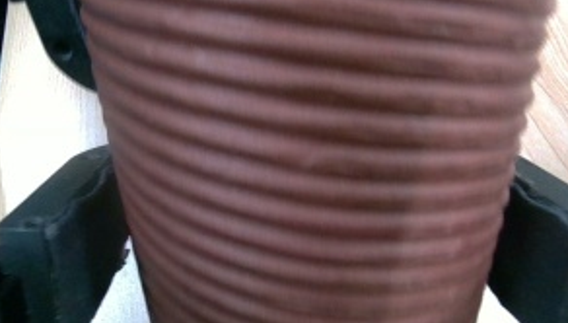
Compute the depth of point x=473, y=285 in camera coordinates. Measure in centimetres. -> The depth is 6.8 centimetres.
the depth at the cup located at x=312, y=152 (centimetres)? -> Approximately 4.9 centimetres.
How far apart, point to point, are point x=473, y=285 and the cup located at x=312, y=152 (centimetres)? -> roughly 3.8 centimetres
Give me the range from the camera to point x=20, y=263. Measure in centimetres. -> About 6.2 centimetres from the camera.
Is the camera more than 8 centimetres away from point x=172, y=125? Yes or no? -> No.
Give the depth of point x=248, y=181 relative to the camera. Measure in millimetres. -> Maybe 51 millimetres.
